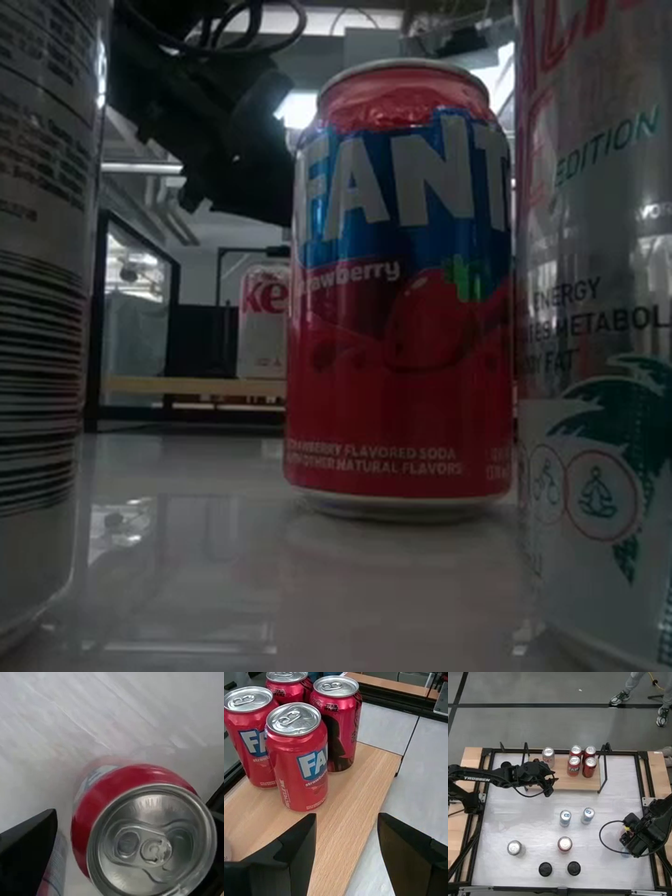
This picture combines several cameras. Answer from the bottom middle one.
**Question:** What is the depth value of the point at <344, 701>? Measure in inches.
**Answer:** About 9in from the camera.

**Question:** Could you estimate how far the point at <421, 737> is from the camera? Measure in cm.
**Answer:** Approximately 45cm.

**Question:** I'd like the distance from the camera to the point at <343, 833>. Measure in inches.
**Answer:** That's 10in.

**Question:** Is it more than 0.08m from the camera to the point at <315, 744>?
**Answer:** Yes

